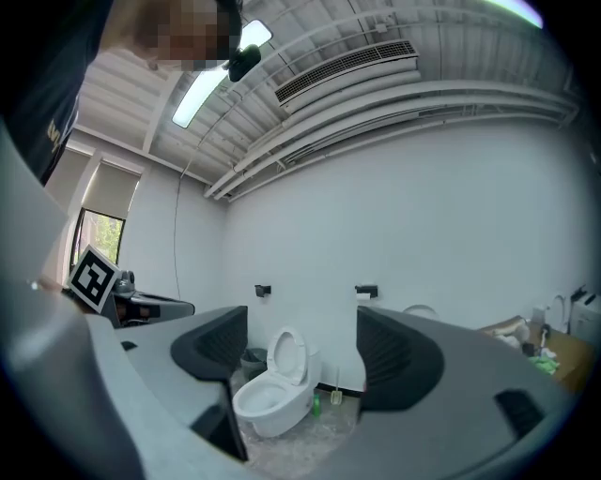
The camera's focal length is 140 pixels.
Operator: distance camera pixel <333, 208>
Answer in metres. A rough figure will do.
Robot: 1.4
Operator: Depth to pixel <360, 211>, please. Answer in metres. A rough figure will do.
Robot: 1.2
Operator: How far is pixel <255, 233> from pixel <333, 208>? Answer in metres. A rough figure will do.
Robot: 1.1
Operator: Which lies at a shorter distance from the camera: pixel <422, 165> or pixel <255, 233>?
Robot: pixel <422, 165>
